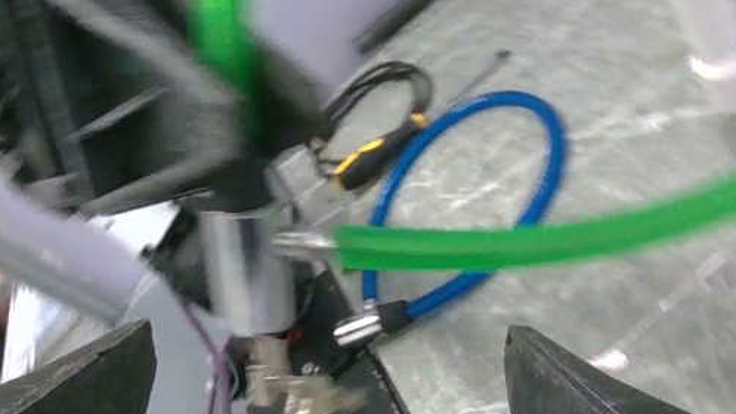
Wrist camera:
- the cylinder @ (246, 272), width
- About 0.025 meters, judging by the image.
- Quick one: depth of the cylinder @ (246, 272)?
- 0.183 meters or so.
